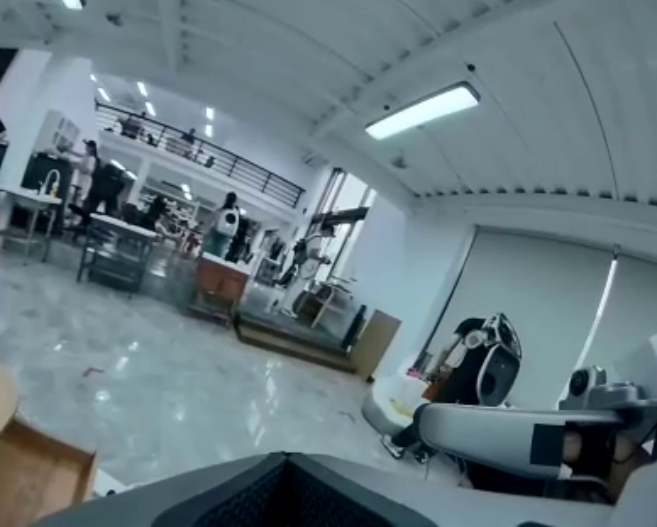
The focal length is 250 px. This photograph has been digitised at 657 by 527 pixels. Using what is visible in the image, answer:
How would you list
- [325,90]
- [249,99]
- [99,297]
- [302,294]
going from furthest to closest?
[302,294]
[249,99]
[325,90]
[99,297]

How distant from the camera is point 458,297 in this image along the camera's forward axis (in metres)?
3.262

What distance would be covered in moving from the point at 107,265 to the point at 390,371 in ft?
12.446

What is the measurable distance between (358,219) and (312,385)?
3.469 meters

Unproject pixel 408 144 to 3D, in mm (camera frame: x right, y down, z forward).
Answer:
(950, -1401, 3008)

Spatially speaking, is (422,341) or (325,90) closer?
(325,90)

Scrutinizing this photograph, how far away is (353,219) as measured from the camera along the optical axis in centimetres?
506.6

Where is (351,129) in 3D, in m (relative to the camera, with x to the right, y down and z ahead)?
(0.308, -1.647, 3.144)

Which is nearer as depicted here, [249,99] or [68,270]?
[68,270]

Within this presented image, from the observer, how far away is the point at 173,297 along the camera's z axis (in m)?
2.790

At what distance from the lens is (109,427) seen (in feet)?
2.360

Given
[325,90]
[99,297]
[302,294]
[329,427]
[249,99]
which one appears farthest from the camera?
[302,294]

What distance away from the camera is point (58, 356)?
3.005 feet

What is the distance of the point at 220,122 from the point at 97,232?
3419 mm

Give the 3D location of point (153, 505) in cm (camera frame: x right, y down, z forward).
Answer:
(-4.8, 6.7, 4.0)

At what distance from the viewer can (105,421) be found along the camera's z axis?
2.429 feet

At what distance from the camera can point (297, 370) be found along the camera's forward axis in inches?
99.97

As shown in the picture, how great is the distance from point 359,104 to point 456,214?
200.5 cm

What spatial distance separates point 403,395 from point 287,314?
6.813ft

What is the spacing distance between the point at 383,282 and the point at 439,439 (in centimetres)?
409.8

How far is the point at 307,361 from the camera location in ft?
9.628

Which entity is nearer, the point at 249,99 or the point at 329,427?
the point at 329,427

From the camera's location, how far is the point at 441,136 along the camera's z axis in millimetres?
2613
